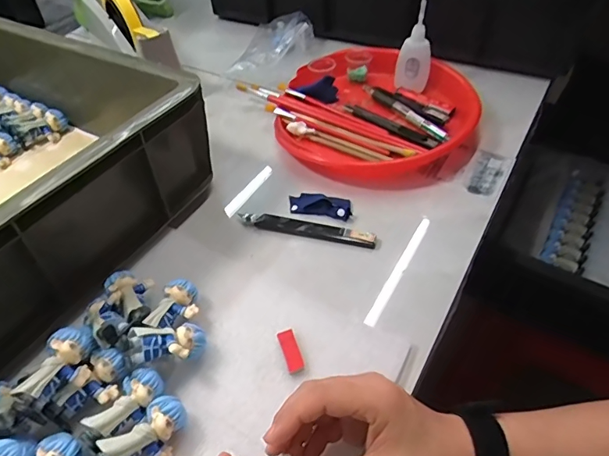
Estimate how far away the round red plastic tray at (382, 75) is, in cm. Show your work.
Opposite edges: (273, 121), (480, 120)
Real size ~ 25.7 cm
Size in pixels = sqrt((480 - 273)**2 + (121 - 120)**2) = 207 px
Focal length ~ 450 px
Distance from the camera = focal length * real size / size in pixels = 450 * 25.7 / 207 = 55.9 cm
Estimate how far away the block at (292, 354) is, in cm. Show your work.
Opposite edges: (284, 330), (298, 372)
Real size ~ 3.5 cm
Size in pixels = sqrt((298 - 284)**2 + (372 - 330)**2) = 44 px
Distance from the camera = focal length * real size / size in pixels = 450 * 3.5 / 44 = 35.8 cm
